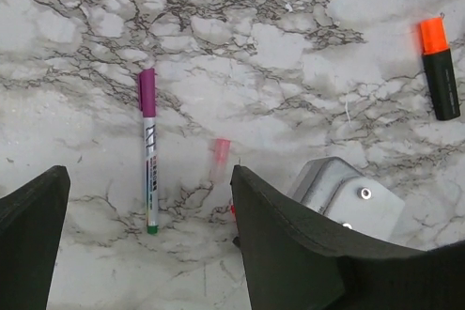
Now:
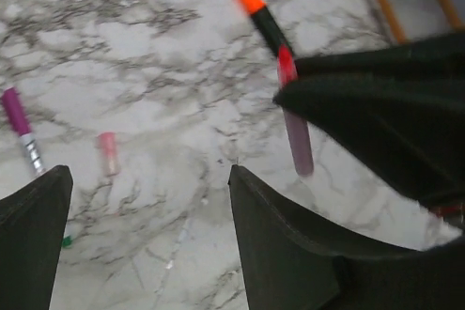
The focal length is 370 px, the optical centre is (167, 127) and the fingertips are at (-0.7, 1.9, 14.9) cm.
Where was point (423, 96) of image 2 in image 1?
out of view
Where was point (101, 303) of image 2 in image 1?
[164, 294]
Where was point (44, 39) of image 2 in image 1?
[196, 26]
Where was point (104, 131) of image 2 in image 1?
[222, 135]
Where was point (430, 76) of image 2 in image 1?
out of view
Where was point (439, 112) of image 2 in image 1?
out of view
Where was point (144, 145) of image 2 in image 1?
[256, 162]
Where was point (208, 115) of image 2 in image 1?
[332, 151]
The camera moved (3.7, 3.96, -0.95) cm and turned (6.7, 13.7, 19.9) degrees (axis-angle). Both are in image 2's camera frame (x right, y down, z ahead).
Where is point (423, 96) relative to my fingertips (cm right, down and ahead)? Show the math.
In image 1: out of view, so can't triangulate
Estimated depth ≈ 13.2 cm
Right of the camera ≈ 9.3 cm
Down from the camera ≈ -1.1 cm
From the fingertips = (right, down, depth) - fingertips = (9.3, -1.1, 13.2) - (-0.7, 1.9, 14.9) = (10.0, -3.0, -1.7) cm
Between the fingers? no
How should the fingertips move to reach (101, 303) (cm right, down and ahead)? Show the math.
In image 1: (164, 294)
Lens distortion: small
With the camera's turn undone = (164, 294) rotated by (-6.7, -13.7, -19.9) degrees = (143, 357)
Shift in y = 357 - 303 = 54 px
Pixels from centre = 357 - 127 = 230 px
Depth = (focal length * move down - pixels from centre * move ahead) / shift = (370 * 3.96 - 230 * (-0.95)) / 54 = (1465.2 - (-218.5)) / 54 = 1683.7 / 54 = 31.2 cm
Right of the camera ≈ -5.6 cm
Down from the camera ≈ 15.1 cm
From the fingertips = (right, down, depth) - fingertips = (-5.6, 15.1, 31.2) - (-0.7, 1.9, 14.9) = (-4.9, 13.2, 16.3) cm
Between the fingers? no
